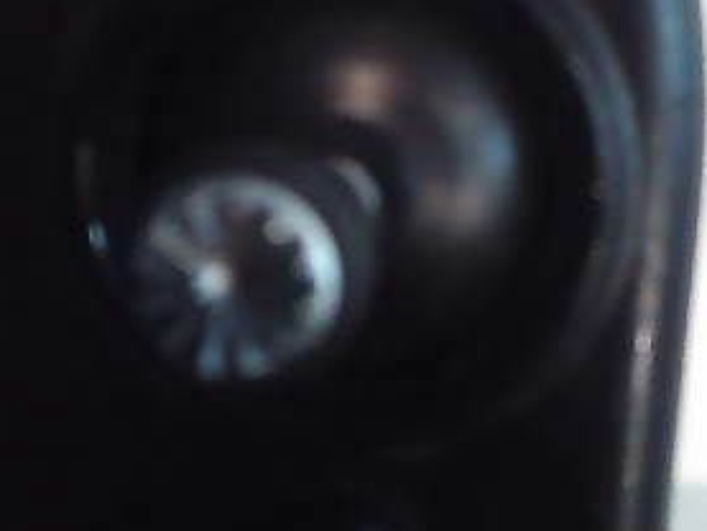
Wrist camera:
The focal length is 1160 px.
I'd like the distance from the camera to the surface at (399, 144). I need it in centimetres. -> around 6.9 cm
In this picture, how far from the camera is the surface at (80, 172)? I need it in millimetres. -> around 72 mm
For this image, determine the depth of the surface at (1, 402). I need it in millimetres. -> around 78 mm
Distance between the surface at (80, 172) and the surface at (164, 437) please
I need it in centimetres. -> around 1.7 cm
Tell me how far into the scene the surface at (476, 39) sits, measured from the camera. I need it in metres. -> around 0.067 m
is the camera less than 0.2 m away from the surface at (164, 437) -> yep
